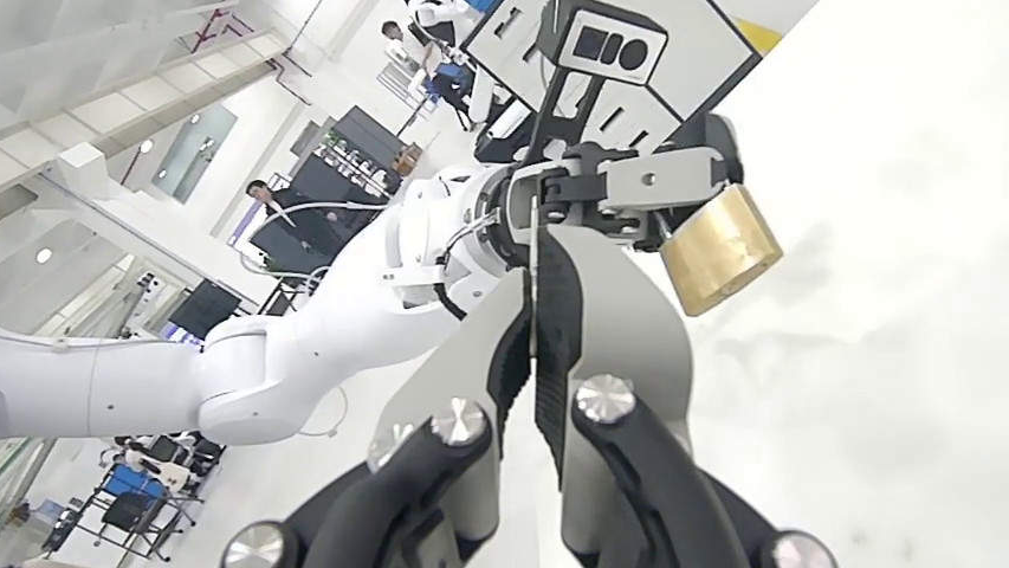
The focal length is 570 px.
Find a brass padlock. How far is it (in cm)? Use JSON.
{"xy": [726, 243], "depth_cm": 21.6}
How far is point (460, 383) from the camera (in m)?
0.089
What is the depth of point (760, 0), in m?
2.489
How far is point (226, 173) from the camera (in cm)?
566.7
